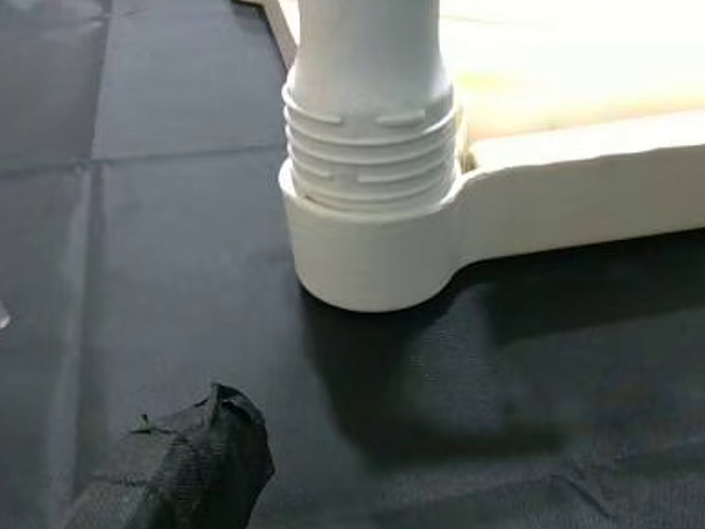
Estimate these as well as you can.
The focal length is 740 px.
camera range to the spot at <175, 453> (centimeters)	8.0
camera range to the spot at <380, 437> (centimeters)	18.5
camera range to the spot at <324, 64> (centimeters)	19.9
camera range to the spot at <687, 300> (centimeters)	22.6
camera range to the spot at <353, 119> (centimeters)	20.1
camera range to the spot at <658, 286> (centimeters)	23.3
